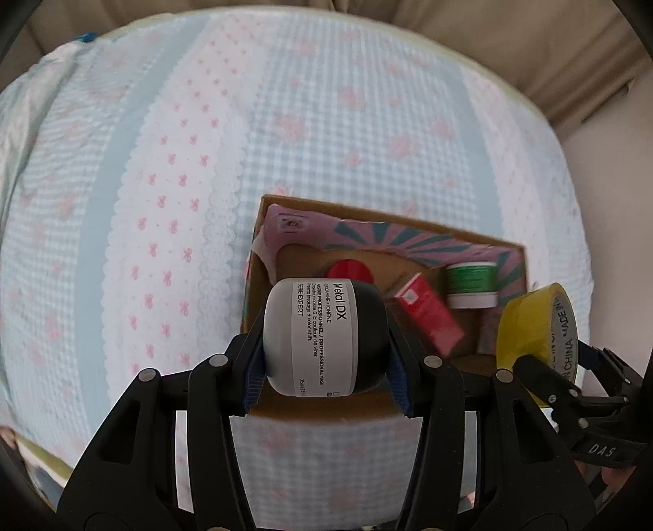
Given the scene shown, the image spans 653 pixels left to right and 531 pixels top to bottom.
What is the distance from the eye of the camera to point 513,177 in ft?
1.316

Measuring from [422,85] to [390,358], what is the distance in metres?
0.500

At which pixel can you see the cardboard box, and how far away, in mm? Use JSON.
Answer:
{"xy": [429, 223], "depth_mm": 220}

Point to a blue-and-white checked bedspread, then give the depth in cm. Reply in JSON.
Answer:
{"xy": [204, 143], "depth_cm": 28.2}

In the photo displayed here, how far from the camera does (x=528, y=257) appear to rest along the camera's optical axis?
0.372 metres

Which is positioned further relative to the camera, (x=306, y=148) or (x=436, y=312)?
(x=306, y=148)

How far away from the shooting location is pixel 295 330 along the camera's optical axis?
0.283ft

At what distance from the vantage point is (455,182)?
0.356 m

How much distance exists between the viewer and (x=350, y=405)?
184 millimetres

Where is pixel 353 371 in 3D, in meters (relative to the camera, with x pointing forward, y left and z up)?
(0.084, -0.009, -0.043)

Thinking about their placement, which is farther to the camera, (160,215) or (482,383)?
(160,215)

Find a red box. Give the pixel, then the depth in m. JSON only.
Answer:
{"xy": [429, 313], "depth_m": 0.263}

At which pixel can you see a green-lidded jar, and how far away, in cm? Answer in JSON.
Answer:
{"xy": [471, 284], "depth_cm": 26.3}

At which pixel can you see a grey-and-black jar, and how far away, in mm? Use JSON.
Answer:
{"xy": [323, 337], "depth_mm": 86}

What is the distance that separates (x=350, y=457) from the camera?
24.1cm

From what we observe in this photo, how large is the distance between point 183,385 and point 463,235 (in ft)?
0.844

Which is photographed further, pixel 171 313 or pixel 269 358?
pixel 171 313

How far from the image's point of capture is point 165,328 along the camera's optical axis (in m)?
0.233

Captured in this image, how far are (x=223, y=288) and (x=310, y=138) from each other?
0.723 ft

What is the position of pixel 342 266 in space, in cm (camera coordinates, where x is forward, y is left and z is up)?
(25.1, -1.4, -1.5)

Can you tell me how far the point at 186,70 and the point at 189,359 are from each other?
0.444 meters

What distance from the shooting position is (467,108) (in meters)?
0.408
